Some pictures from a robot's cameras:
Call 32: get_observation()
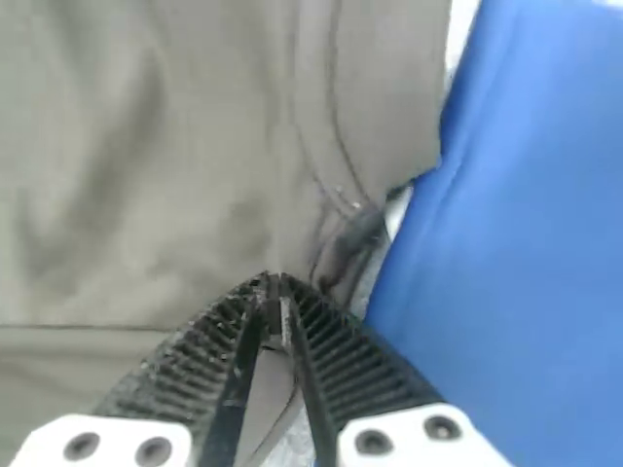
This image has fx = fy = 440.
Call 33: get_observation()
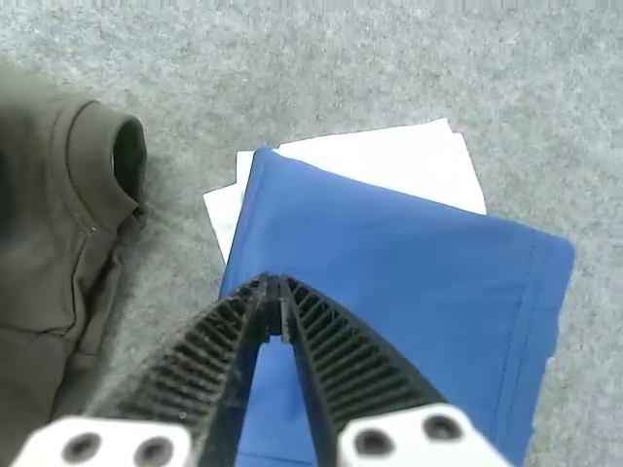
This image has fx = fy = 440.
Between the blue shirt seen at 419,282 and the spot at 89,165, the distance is 6.5 inches.
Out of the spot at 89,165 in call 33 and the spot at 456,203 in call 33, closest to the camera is the spot at 89,165 in call 33.
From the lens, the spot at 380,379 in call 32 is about 3.5 inches away.
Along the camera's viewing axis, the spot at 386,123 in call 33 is 10.1 inches out.
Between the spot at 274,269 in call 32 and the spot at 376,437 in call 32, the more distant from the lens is the spot at 274,269 in call 32.
